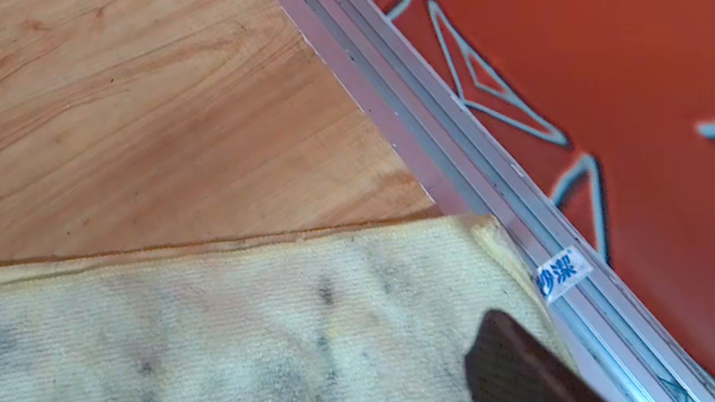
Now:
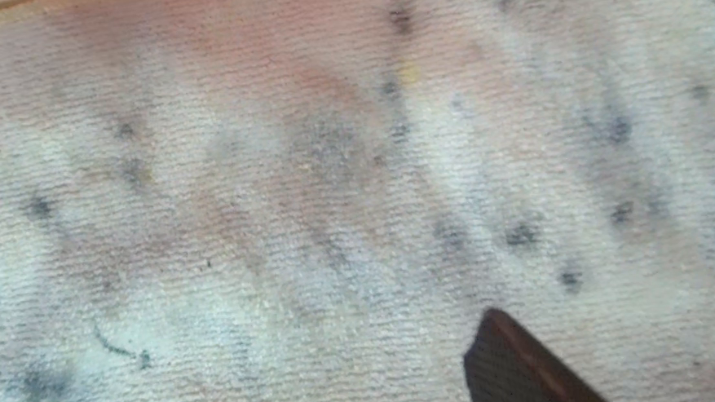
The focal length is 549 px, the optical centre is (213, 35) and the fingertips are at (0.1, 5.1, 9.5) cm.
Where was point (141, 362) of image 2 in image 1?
out of view
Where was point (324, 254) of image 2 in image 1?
out of view
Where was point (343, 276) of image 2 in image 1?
out of view
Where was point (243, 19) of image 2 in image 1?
[229, 289]
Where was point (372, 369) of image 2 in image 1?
out of view
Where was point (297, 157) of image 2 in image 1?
[263, 394]
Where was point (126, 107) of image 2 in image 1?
[148, 350]
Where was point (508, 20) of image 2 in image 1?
[390, 299]
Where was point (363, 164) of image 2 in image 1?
[308, 400]
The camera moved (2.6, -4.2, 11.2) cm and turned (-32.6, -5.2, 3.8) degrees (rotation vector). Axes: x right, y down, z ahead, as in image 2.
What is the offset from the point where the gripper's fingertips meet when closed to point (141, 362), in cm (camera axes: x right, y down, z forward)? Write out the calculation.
Same point in image 1: out of view, so can't triangulate
Estimated depth ≈ 16.8 cm
Right of the camera ≈ -2.2 cm
Down from the camera ≈ 9.4 cm
Offset = (right, down, depth) − fingertips = (-2.2, 9.4, 16.8) − (0.1, 5.1, 9.5) = (-2.3, 4.3, 7.3) cm
Between the fingers? no
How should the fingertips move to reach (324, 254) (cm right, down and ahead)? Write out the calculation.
Same point in image 1: out of view, so can't triangulate
Estimated depth ≈ 16.3 cm
Right of the camera ≈ 3.3 cm
Down from the camera ≈ 6.1 cm
Offset = (right, down, depth) − fingertips = (3.3, 6.1, 16.3) − (0.1, 5.1, 9.5) = (3.2, 1.0, 6.8) cm
Between the fingers? no
